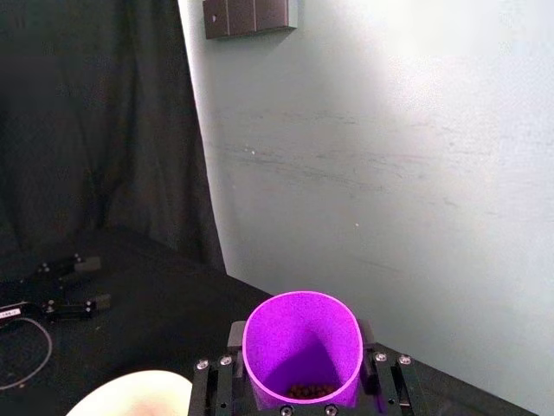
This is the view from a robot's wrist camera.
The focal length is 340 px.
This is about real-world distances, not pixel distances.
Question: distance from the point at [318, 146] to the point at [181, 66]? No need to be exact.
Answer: 43 cm.

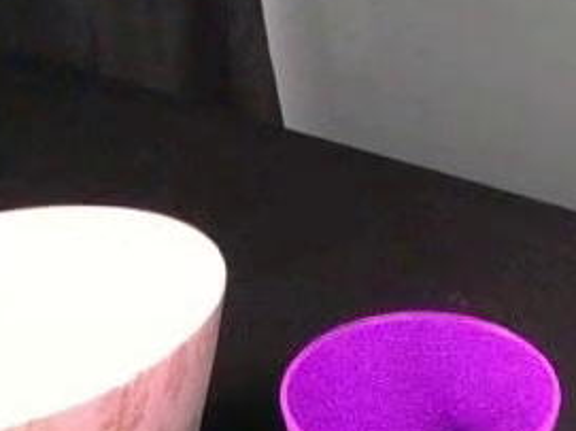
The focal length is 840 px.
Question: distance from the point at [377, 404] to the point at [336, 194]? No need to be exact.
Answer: 29 cm.

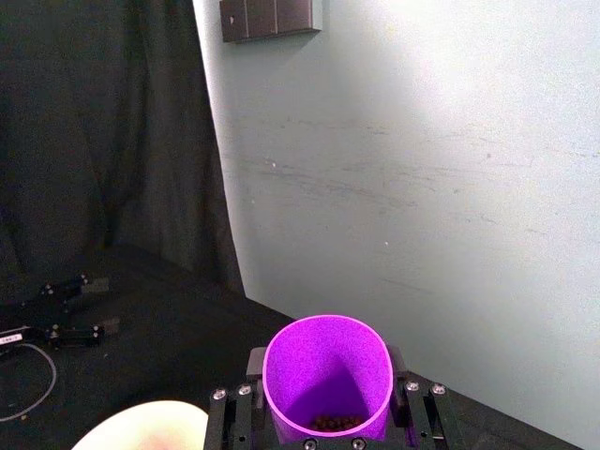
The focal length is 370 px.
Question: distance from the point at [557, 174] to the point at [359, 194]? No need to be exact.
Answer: 36 cm.

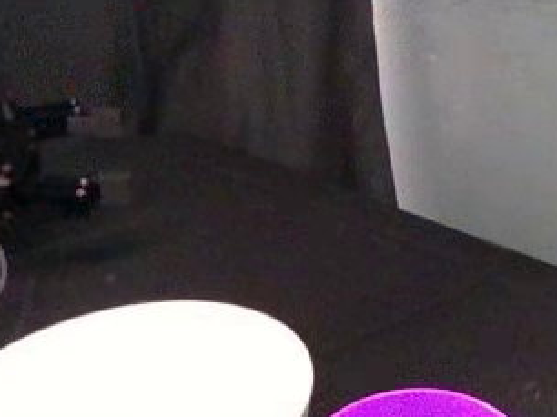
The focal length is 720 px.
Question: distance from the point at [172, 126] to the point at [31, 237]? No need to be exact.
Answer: 36 cm.

